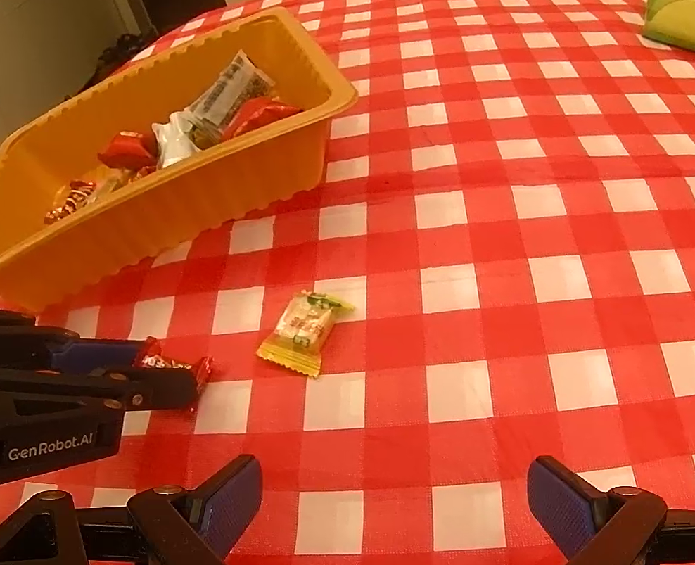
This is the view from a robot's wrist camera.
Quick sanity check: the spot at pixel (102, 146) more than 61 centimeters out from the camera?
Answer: no
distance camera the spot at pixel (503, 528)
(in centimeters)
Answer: 17.9
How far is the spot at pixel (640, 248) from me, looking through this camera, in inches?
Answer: 9.7
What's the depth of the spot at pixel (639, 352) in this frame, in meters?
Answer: 0.212
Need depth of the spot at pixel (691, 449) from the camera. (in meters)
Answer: 0.177
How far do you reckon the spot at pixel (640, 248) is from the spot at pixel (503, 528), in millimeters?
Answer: 163
